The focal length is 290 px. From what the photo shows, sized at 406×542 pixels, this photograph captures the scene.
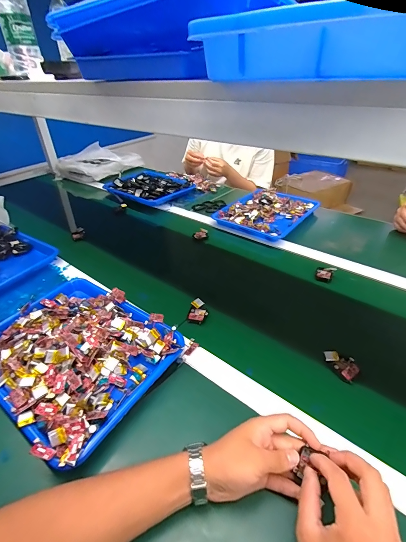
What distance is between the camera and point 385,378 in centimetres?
91.6

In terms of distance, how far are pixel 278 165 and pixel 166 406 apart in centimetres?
229.4

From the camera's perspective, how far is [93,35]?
31.9 cm

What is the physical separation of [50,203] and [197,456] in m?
1.357

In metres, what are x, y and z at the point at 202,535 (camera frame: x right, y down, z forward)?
(-0.001, 0.287, 0.330)

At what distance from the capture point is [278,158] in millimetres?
2367

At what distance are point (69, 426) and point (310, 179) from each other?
2.346m

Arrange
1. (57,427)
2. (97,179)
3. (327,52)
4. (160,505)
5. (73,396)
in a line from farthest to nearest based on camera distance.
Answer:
(97,179), (73,396), (57,427), (160,505), (327,52)

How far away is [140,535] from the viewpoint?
1.047ft

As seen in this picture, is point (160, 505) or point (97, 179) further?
point (97, 179)

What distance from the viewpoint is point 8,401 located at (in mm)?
421

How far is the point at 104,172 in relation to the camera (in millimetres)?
1216

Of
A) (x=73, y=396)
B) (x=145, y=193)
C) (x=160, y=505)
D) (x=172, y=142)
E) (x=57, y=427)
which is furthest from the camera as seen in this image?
(x=172, y=142)

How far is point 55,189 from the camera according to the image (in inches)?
54.49

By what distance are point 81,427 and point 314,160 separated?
277.7 centimetres

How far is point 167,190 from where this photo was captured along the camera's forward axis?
1009mm

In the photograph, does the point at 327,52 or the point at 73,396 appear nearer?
the point at 327,52

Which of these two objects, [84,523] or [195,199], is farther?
[195,199]

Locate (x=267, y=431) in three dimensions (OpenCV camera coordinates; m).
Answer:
(0.077, 0.190, 0.355)

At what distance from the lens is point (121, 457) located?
1.388 feet

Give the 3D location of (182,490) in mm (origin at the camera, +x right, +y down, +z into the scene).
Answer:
(-22, 235, 323)

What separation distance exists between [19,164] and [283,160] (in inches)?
78.09

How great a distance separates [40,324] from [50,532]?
13.11 inches
